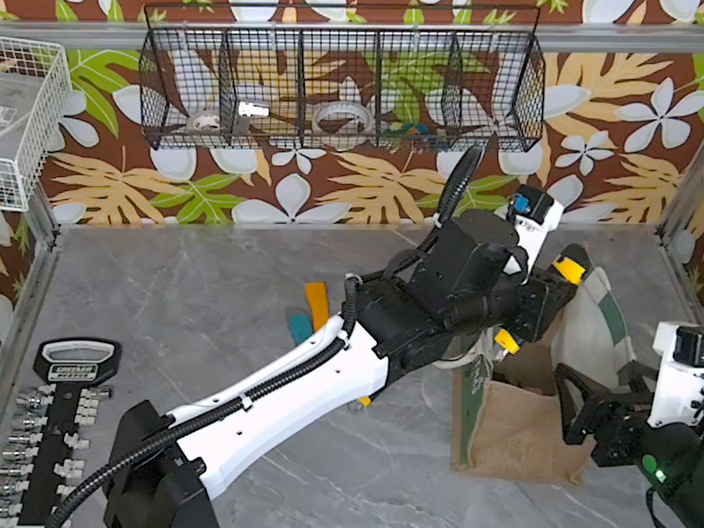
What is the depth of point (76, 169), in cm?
115.8
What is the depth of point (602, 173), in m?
1.166
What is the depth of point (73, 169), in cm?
115.2
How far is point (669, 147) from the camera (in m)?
1.126
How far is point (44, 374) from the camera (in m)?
1.009
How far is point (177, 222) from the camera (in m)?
1.260
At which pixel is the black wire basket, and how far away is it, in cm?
(395, 76), 97.9 cm
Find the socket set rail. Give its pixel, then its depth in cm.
(66, 370), 101.3 cm
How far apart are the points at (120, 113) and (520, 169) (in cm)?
69.7
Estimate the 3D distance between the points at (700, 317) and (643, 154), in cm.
31.0
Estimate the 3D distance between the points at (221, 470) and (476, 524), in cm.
52.7
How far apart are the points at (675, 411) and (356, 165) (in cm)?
72.7
